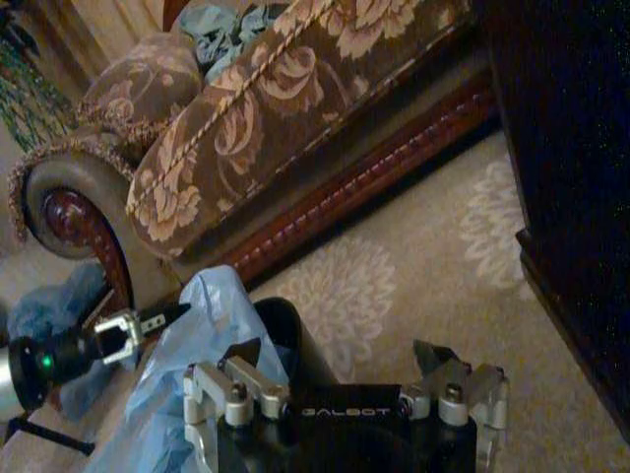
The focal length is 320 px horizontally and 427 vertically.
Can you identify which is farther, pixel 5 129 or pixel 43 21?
pixel 43 21

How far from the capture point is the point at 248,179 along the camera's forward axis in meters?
0.776

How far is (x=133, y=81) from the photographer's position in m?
0.911

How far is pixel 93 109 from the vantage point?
0.893 m

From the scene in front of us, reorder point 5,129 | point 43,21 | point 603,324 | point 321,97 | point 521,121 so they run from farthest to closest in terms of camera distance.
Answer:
1. point 43,21
2. point 5,129
3. point 321,97
4. point 521,121
5. point 603,324

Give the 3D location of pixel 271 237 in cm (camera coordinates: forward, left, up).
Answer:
(93.8, 13.7, 1.1)

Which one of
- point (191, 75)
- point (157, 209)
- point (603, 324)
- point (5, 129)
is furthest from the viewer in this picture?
point (5, 129)

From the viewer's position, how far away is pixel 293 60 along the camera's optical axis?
68.2 centimetres

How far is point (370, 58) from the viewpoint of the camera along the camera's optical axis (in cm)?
66.0

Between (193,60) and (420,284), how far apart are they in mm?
1053

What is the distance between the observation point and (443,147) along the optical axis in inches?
31.89

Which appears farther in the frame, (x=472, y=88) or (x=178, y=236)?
(x=178, y=236)

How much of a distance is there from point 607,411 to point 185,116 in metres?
0.883

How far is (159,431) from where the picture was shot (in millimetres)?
370

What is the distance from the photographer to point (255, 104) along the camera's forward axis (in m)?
0.720

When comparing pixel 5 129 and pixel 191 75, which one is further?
pixel 5 129

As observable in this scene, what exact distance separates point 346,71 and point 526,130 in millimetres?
369

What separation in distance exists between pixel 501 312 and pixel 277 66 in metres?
0.571

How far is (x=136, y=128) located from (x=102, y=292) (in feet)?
3.008

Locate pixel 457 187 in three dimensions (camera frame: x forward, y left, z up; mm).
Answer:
(819, -357, 106)

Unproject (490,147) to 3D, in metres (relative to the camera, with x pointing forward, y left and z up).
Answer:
(0.839, -0.456, 0.189)

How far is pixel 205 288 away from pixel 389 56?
0.496 m

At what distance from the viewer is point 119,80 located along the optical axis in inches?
35.86
